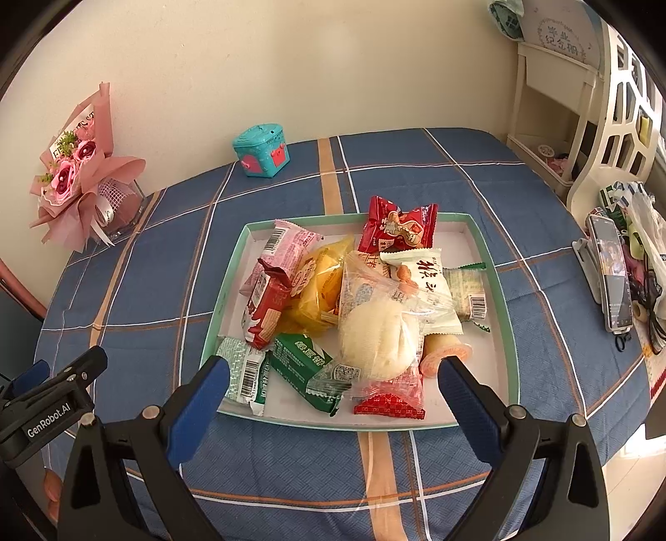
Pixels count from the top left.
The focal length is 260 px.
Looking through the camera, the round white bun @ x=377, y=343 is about 0.153m away.
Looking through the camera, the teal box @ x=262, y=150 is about 0.388m away.
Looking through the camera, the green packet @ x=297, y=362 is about 0.197m away.
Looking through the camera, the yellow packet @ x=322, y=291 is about 0.228m away.
